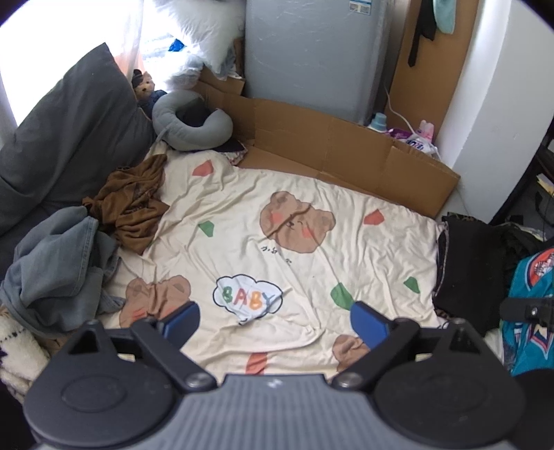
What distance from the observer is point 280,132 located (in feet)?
2.813

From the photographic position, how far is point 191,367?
0.065 m

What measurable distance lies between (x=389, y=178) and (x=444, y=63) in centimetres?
51.8

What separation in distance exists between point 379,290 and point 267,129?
67.4 cm

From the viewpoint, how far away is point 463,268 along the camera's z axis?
0.527 metres

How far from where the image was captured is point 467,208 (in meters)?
0.666

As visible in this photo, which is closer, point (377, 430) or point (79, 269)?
point (377, 430)

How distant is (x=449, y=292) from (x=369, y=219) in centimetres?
32.2

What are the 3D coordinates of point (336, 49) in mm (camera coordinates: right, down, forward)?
(188, -580, 577)

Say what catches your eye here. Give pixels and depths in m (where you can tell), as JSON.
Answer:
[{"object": "grey neck pillow", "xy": [190, 121], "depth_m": 0.778}, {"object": "crumpled brown garment", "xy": [131, 204], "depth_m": 0.622}, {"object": "cream bedsheet", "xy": [242, 215], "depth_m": 0.715}, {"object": "dark pillow", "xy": [65, 138]}, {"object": "folded black garment", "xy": [467, 262], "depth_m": 0.531}, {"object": "grey appliance", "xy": [311, 52], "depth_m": 0.613}]

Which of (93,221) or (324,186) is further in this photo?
(324,186)

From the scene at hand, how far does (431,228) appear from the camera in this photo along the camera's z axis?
69.8cm

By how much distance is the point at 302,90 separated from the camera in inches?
28.66

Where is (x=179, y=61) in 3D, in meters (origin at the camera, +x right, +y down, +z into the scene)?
(-0.343, -0.662, 0.702)

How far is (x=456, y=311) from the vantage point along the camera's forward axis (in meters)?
0.505

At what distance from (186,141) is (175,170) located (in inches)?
4.06

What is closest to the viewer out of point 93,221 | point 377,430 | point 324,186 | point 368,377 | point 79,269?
point 377,430

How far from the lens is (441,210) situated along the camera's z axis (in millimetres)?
724
